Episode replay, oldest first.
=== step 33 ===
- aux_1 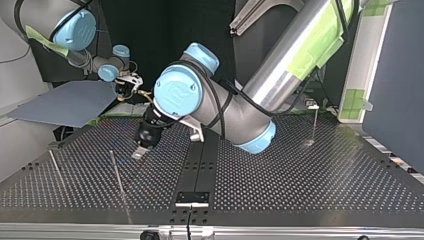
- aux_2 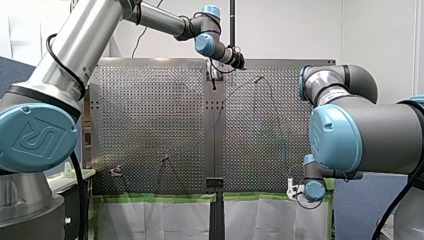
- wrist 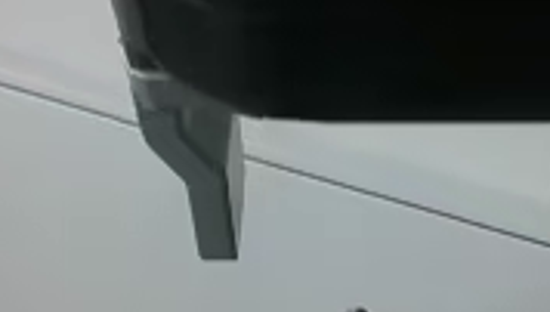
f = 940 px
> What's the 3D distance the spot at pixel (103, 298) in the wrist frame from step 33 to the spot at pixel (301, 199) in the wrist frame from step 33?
1.1 ft.
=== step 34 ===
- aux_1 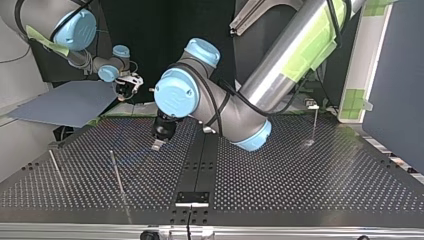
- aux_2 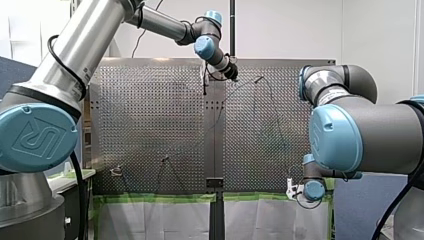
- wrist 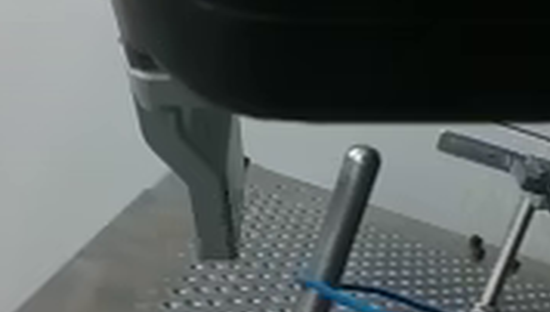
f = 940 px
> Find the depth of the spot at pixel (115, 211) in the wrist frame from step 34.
4.4 ft.
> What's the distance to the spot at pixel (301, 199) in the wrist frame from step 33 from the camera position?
4.1 ft.
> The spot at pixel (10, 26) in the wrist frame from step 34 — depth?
4.2 ft.
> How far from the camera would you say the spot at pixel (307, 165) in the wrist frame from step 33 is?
4.1 ft.
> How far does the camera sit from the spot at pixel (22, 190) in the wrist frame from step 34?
4.4 ft.
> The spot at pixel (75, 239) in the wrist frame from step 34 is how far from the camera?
4.4 ft.
